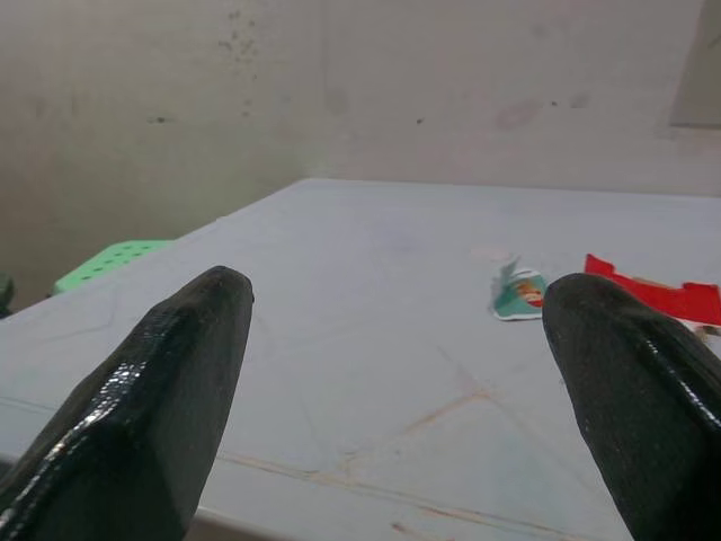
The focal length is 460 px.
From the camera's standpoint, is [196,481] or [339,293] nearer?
[196,481]

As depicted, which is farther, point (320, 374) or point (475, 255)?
point (475, 255)

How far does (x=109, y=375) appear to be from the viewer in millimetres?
60

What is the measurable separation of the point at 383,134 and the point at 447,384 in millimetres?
717

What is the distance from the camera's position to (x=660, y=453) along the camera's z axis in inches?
2.57

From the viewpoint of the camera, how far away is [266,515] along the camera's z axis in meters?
0.213

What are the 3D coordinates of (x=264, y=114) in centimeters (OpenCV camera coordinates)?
(-20.3, -31.4, 96.8)

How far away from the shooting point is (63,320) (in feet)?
1.271

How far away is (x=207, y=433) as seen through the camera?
0.077 m

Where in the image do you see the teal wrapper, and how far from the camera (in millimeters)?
(518, 295), 415 millimeters

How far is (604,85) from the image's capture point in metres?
0.872

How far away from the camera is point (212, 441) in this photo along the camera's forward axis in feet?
0.262

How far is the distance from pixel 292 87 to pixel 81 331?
71.1cm

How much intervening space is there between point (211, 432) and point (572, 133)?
964mm

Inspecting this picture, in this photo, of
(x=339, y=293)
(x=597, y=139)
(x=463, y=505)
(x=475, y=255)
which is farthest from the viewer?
(x=597, y=139)

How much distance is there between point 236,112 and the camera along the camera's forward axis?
3.215ft

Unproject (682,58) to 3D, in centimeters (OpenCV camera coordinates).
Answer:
(60.0, -38.1, 85.4)
